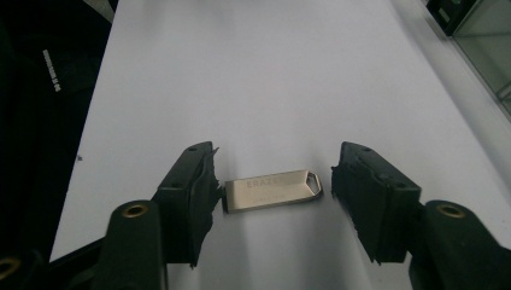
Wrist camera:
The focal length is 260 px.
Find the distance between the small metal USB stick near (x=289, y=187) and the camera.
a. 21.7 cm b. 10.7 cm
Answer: b. 10.7 cm
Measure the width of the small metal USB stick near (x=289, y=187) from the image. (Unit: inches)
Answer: 0.5 in
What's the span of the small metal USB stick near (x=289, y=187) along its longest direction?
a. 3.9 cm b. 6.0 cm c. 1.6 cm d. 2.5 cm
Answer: a. 3.9 cm
